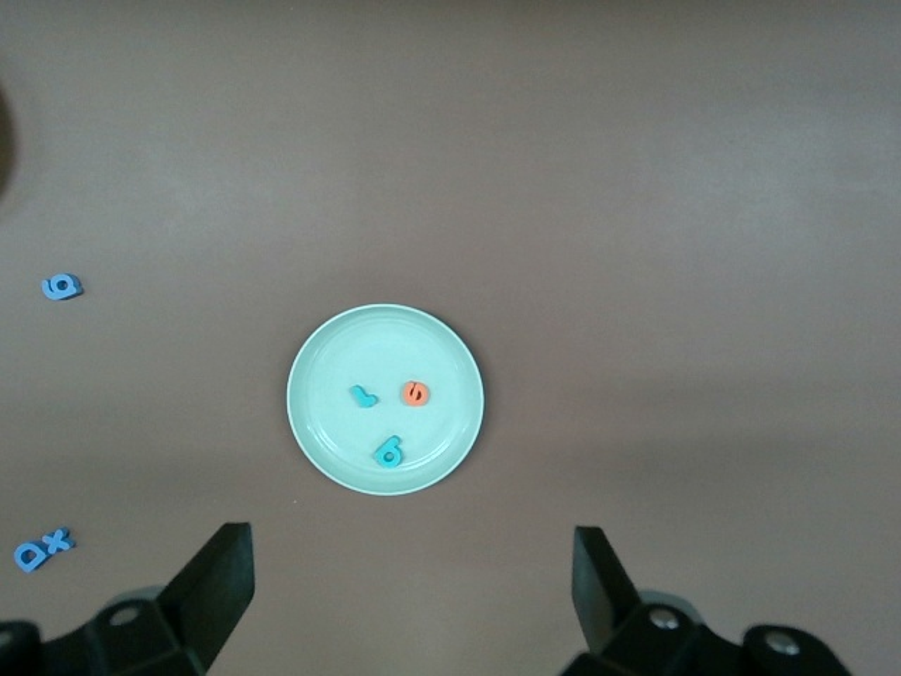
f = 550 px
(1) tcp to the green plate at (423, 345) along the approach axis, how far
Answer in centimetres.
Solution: ~40.0 centimetres
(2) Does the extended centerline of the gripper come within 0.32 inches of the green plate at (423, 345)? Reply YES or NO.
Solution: NO
